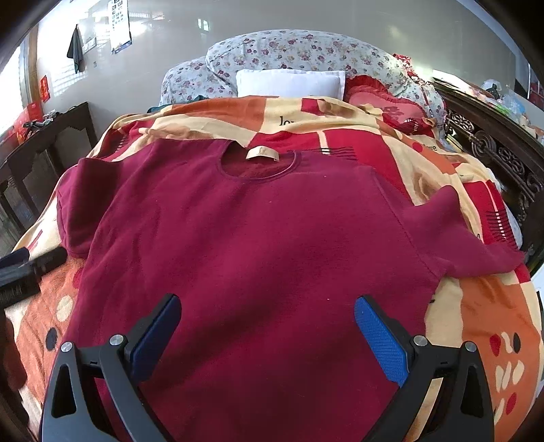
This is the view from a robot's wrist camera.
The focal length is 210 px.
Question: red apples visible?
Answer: No

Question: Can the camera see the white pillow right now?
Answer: Yes

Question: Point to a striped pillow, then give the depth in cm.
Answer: No striped pillow in view

